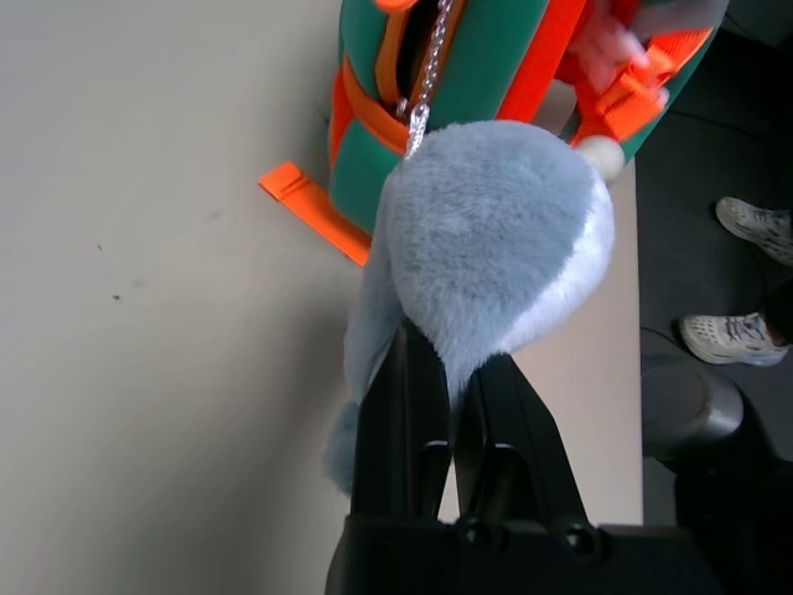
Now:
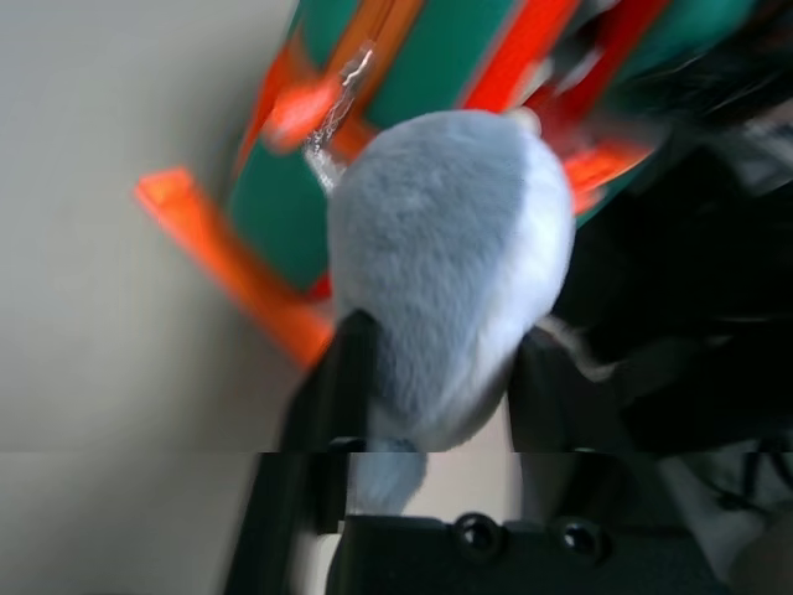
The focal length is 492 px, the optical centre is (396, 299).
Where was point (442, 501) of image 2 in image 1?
[569, 397]
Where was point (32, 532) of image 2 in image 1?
[254, 434]
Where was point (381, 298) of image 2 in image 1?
moved
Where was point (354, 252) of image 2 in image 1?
moved
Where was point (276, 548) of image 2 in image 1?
on the gripper
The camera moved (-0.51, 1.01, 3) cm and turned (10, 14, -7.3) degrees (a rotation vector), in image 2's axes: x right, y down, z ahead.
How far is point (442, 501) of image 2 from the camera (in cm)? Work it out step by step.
In image 1: (569, 397)
Lens distortion: small
With the camera's turn undone = (569, 397) rotated by (-10, -14, 7.3) degrees = (429, 497)
Disparity in x = 429 − 442 = -13 px
Pixels from centre = 429 − 396 = 33 px
Depth = (focal length × move right − pixels from centre × move ahead) / disparity = (492 × (-0.51) − 33 × 3) / (-13) = (-250.92 − 99) / (-13) = -349.92 / (-13) = 26.9 cm
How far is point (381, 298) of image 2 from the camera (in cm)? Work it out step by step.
In image 1: it moved, so can't triangulate
Estimated depth ≈ 11.5 cm
